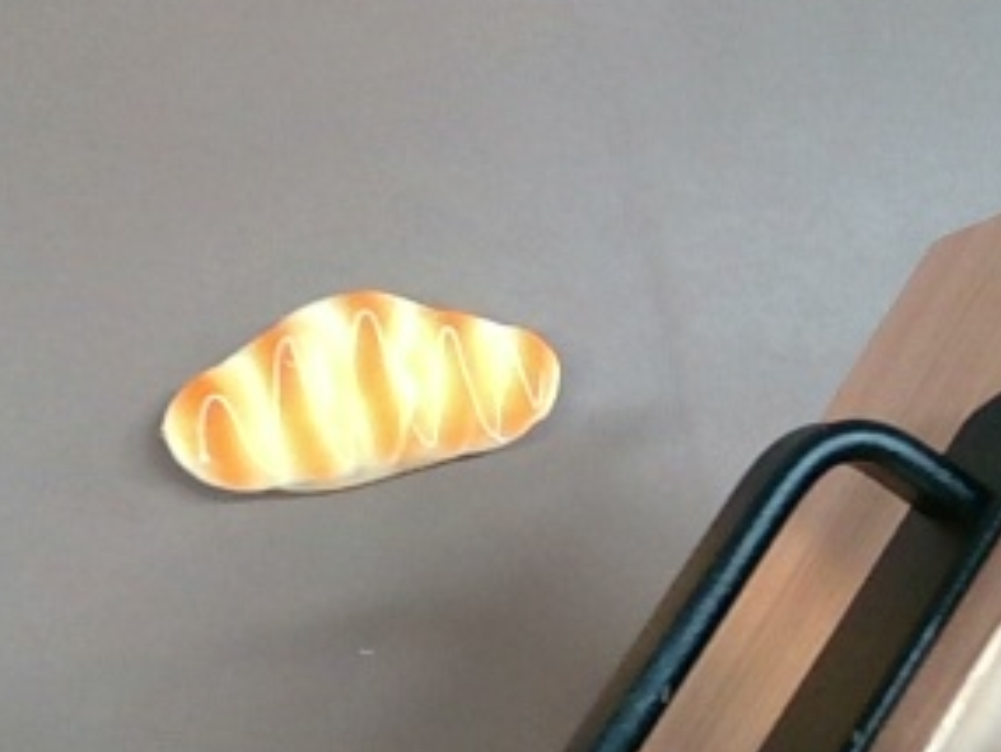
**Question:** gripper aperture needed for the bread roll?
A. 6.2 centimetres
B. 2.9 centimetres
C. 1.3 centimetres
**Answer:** A

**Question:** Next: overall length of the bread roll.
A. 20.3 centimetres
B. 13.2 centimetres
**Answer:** B

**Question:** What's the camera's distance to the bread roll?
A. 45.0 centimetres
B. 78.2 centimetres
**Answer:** A

